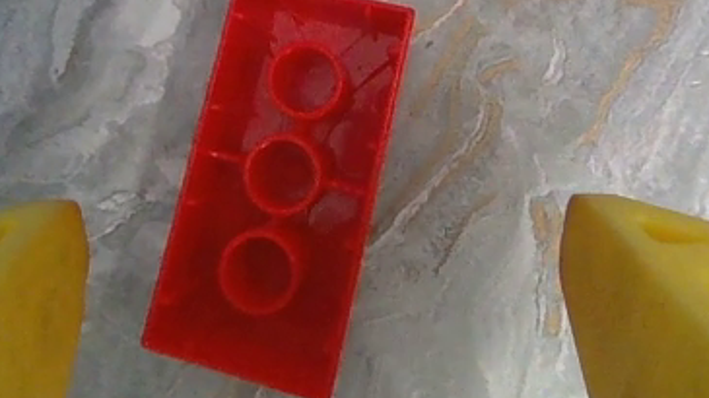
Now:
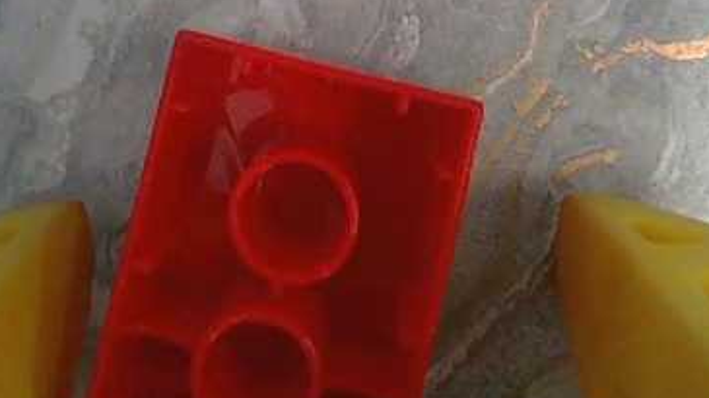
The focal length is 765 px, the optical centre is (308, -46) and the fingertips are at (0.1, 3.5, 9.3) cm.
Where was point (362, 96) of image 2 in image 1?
[346, 11]
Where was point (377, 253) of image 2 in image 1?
[360, 117]
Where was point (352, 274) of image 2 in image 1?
[347, 136]
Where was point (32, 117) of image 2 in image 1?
[142, 57]
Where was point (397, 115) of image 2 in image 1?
[365, 20]
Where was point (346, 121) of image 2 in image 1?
[338, 30]
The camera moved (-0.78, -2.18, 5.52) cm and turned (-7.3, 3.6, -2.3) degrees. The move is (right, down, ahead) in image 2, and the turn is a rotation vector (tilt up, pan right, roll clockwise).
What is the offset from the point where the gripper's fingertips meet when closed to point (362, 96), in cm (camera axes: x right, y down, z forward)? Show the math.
In image 1: (346, 11)
Lens distortion: small
Without the rotation = (346, 11) rotated by (7.3, -3.6, 2.3) degrees = (297, -86)
Parallax in y = -86 - 96 = -182 px
Pixels from centre = -86 - (-46) = -40 px
Depth = (focal length * move down - pixels from centre * move ahead) / parallax = (765 * (-2.18) - (-40) * 5.52) / (-182) = (-1667.7 - (-220.8)) / (-182) = -1446.9 / (-182) = 8.0 cm
Right of the camera = (x - centre x) * depth / focal length = (362 - 308) * 8.0 / 765 = 0.6 cm
Down from the camera = (y - centre y) * depth / focal length = (96 - (-46)) * 8.0 / 765 = 1.5 cm
From the fingertips = (right, down, depth) - fingertips = (0.6, 1.5, 8.0) - (0.1, 3.5, 9.3) = (0.5, -2.0, -1.3) cm
Would the fingertips close on that exact spot? no
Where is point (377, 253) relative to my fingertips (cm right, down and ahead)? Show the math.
In image 1: (360, 117)
Lens distortion: small
Without the rotation = (360, 117) rotated by (7.3, -3.6, 2.3) degrees = (307, 18)
Parallax in y = 18 - 253 = -235 px
Pixels from centre = 18 - (-46) = 64 px
Depth = (focal length * move down - pixels from centre * move ahead) / parallax = (765 * (-2.18) - 64 * 5.52) / (-235) = (-1667.7 - 353.28) / (-235) = -2020.98 / (-235) = 8.6 cm
Right of the camera = (x - centre x) * depth / focal length = (377 - 308) * 8.6 / 765 = 0.8 cm
Down from the camera = (y - centre y) * depth / focal length = (253 - (-46)) * 8.6 / 765 = 3.4 cm
From the fingertips = (right, down, depth) - fingertips = (0.8, 3.4, 8.6) - (0.1, 3.5, 9.3) = (0.7, -0.1, -0.7) cm
Would the fingertips close on that exact spot? yes
